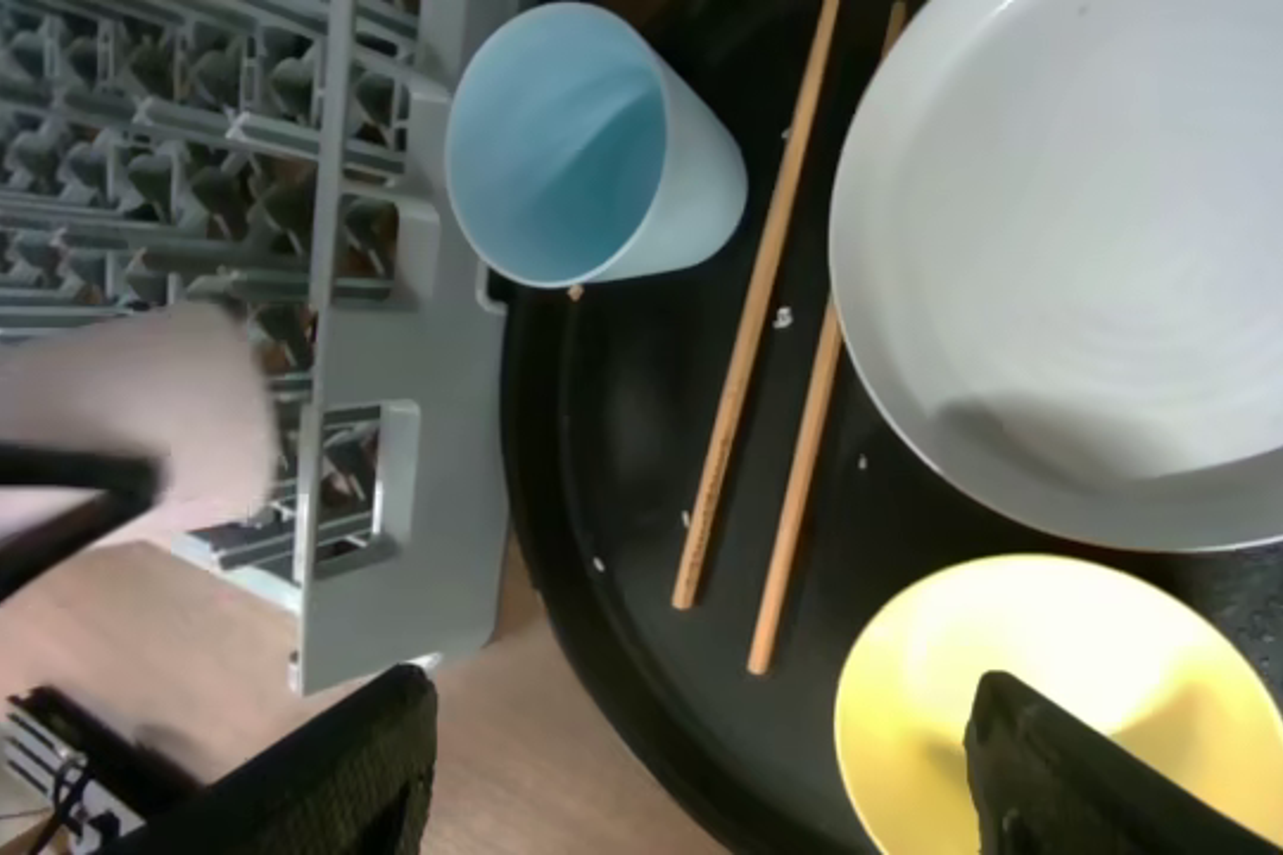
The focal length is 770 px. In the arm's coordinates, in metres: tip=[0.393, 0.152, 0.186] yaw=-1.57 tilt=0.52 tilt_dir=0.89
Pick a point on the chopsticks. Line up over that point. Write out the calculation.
Chopsticks: at (744, 355)
Spot straight below the gripper: (922, 472)
Error right in the image ~ -0.064 m
Error up in the image ~ 0.040 m
Image right, in the arm's axes = (cos(yaw), sin(yaw)) = (cos(-1.57), sin(-1.57)) = (0.001, -1.000)
Image up, in the arm's axes = (-sin(yaw), cos(yaw)) = (1.000, 0.001)
Move = error right * image right + error up * image up = -0.064 * (0.001, -1.000) + 0.040 * (1.000, 0.001) = (0.040, 0.064) m
Target = tip + move = (0.393, 0.152) + (0.040, 0.064) = (0.433, 0.216) m
Distance to move = sqrt(0.040**2 + 0.064**2) = 0.075 m
Already lined up (within 0.02 m)? 0.075 >= 0.02, so no
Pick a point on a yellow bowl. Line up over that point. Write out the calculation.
Yellow bowl: at (1075, 637)
Spot straight below the gripper: (922, 472)
Error right in the image ~ 0.051 m
Error up in the image ~ -0.049 m
Image right, in the arm's axes = (cos(yaw), sin(yaw)) = (cos(-1.57), sin(-1.57)) = (0.001, -1.000)
Image up, in the arm's axes = (-sin(yaw), cos(yaw)) = (1.000, 0.001)
Move = error right * image right + error up * image up = 0.051 * (0.001, -1.000) + (-0.049) * (1.000, 0.001) = (-0.049, -0.051) m
Target = tip + move = (0.393, 0.152) + (-0.049, -0.051) = (0.344, 0.101) m
Distance to move = sqrt((-0.049)**2 + (-0.051)**2) = 0.071 m
Already lined up (within 0.02 m)? 0.071 >= 0.02, so no
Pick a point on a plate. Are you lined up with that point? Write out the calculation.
Plate: at (1155, 264)
Spot straight below the gripper: (922, 472)
Error right in the image ~ 0.067 m
Error up in the image ~ 0.069 m
Image right, in the arm's axes = (cos(yaw), sin(yaw)) = (cos(-1.57), sin(-1.57)) = (0.001, -1.000)
Image up, in the arm's axes = (-sin(yaw), cos(yaw)) = (1.000, 0.001)
Move = error right * image right + error up * image up = 0.067 * (0.001, -1.000) + 0.069 * (1.000, 0.001) = (0.069, -0.067) m
Target = tip + move = (0.393, 0.152) + (0.069, -0.067) = (0.462, 0.085) m
Distance to move = sqrt(0.069**2 + (-0.067)**2) = 0.096 m
Lined up (within 0.02 m)? 0.096 >= 0.02, so no
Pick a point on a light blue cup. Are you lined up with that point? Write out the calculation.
Light blue cup: at (573, 143)
Spot straight below the gripper: (922, 472)
Error right in the image ~ -0.105 m
Error up in the image ~ 0.108 m
Image right, in the arm's axes = (cos(yaw), sin(yaw)) = (cos(-1.57), sin(-1.57)) = (0.001, -1.000)
Image up, in the arm's axes = (-sin(yaw), cos(yaw)) = (1.000, 0.001)
Move = error right * image right + error up * image up = -0.105 * (0.001, -1.000) + 0.108 * (1.000, 0.001) = (0.108, 0.105) m
Target = tip + move = (0.393, 0.152) + (0.108, 0.105) = (0.501, 0.257) m
Distance to move = sqrt(0.108**2 + 0.105**2) = 0.151 m
Lined up (within 0.02 m)? 0.151 >= 0.02, so no
